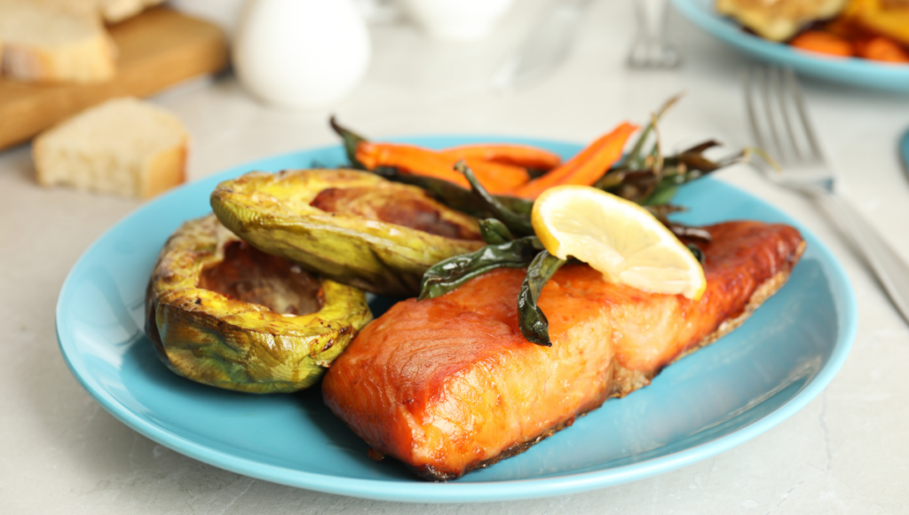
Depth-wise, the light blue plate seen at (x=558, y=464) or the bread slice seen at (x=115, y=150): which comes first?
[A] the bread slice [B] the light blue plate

B

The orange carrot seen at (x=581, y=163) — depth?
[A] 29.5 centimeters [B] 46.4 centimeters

B

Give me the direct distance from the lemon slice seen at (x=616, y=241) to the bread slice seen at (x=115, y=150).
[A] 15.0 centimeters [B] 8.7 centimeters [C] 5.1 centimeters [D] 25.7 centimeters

D

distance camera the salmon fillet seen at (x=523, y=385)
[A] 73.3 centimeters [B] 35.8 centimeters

B

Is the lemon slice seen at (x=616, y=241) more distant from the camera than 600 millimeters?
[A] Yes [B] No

B

